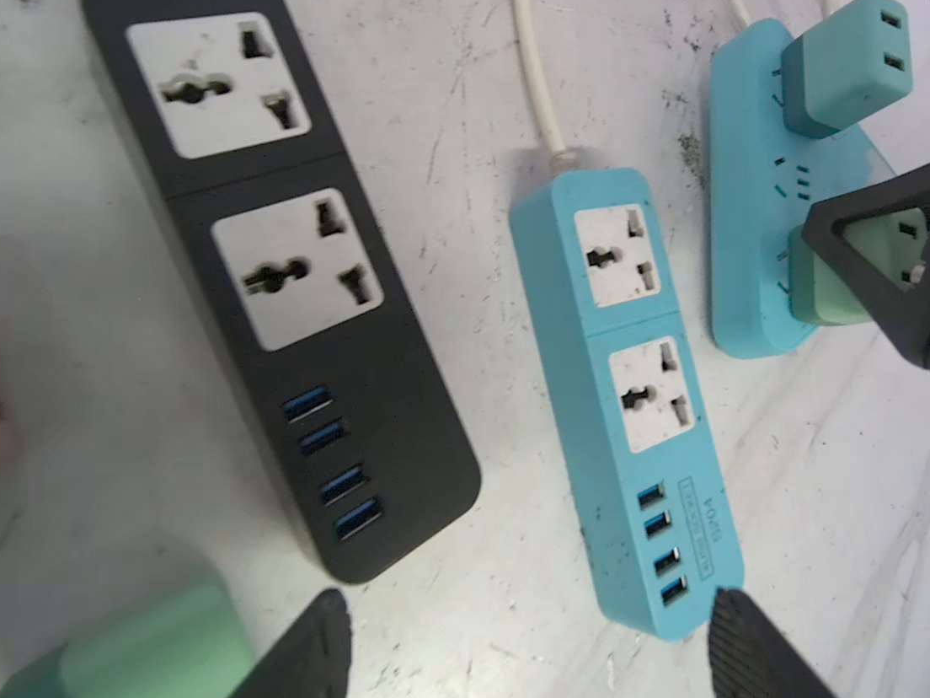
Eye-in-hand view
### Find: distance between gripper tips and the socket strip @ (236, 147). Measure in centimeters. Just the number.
13.1

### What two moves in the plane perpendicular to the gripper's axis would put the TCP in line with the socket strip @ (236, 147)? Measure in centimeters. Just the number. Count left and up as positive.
(7.8, 5.4)

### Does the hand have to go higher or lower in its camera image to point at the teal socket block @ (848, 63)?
up

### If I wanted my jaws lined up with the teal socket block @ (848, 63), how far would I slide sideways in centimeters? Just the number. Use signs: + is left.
-13.0

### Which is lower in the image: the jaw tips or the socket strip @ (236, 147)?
the jaw tips

